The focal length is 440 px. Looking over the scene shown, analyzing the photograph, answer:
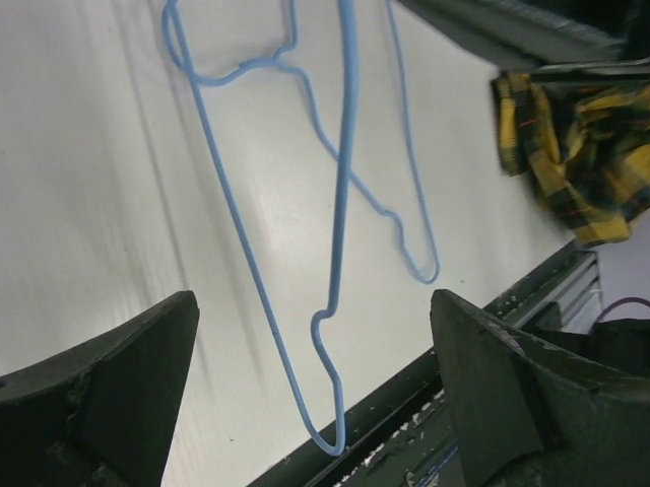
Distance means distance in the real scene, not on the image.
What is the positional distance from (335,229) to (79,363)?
0.804 feet

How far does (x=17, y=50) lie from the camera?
19.0 centimetres

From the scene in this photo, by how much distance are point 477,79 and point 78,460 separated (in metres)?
0.503

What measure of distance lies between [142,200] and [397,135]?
22.9 centimetres

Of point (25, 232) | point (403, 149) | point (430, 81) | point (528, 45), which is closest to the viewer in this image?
point (528, 45)

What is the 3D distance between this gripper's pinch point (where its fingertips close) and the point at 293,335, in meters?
0.150

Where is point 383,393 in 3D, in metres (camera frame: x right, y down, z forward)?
(0.047, 0.121, 0.355)

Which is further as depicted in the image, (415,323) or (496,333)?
(415,323)

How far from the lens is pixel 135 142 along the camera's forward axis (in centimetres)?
22.4

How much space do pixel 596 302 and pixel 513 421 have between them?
0.778 m

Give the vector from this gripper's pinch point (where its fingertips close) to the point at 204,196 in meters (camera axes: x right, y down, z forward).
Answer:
(-0.065, -0.046, 0.101)

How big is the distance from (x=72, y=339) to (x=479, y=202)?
403mm

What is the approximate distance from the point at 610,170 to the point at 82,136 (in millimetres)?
606

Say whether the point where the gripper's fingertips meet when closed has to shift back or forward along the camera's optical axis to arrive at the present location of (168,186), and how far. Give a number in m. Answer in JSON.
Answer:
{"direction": "forward", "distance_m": 0.087}

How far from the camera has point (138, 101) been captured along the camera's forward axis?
0.226 m

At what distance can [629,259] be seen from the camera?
0.713 m

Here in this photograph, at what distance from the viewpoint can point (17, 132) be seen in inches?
7.43

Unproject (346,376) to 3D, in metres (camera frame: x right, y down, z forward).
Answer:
(0.016, 0.099, 0.326)

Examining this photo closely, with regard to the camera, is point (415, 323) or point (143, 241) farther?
point (415, 323)

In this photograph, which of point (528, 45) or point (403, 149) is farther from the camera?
point (403, 149)

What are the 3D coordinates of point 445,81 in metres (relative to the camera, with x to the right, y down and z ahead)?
(0.118, -0.159, 0.432)

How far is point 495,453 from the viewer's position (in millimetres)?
96

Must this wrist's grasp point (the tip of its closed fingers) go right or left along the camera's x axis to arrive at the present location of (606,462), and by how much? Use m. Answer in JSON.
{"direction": "right", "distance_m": 0.043}

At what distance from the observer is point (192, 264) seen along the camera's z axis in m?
0.244

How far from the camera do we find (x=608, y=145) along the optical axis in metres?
0.566

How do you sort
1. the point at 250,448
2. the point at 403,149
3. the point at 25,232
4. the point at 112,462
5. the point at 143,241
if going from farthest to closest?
the point at 403,149, the point at 250,448, the point at 143,241, the point at 25,232, the point at 112,462

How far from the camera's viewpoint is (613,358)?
443 millimetres
